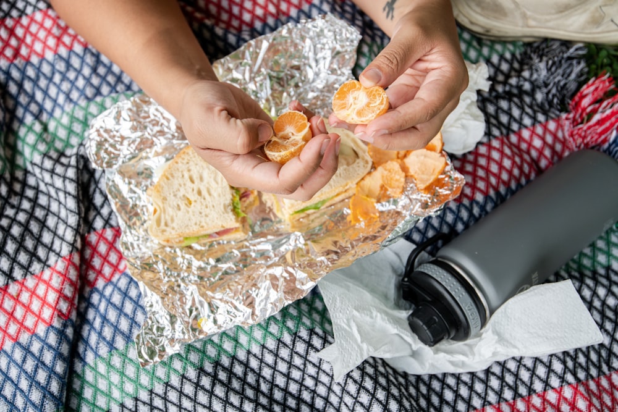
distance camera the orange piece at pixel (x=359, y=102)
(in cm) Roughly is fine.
The orange piece at pixel (x=359, y=102) sits 47cm from the camera.
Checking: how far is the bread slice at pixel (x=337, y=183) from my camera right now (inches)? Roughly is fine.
The distance between the lens and the bread slice at pixel (x=337, y=183) is 23in.
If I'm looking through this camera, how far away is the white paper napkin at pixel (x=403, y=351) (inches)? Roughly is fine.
From the lens, the white paper napkin at pixel (x=403, y=351) is about 22in away.
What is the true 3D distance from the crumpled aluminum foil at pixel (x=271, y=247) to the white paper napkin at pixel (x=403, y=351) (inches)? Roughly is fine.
In the real scene, the crumpled aluminum foil at pixel (x=271, y=247) and the white paper napkin at pixel (x=403, y=351) are separated by 6in, point to point.
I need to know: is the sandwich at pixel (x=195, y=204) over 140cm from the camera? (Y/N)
N.
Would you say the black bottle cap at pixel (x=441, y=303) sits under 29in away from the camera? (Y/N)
Y.
